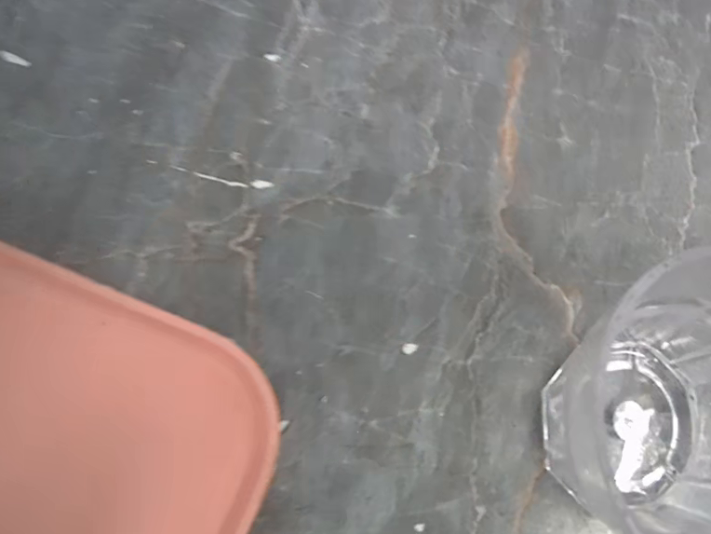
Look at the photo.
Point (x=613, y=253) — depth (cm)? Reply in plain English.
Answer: I'd estimate 23.9 centimetres.
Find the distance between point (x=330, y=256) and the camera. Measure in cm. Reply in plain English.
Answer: Estimated at 24.3 centimetres.
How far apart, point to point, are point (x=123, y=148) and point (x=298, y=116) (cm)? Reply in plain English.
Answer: About 5.8 centimetres apart.
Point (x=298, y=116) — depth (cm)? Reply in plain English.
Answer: It's about 25.7 centimetres away.
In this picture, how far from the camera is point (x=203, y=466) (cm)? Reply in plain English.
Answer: Roughly 22.5 centimetres from the viewpoint.
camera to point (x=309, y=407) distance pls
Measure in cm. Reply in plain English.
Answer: Roughly 23.0 centimetres.
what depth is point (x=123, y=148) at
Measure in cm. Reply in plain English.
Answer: Somewhere near 25.5 centimetres.
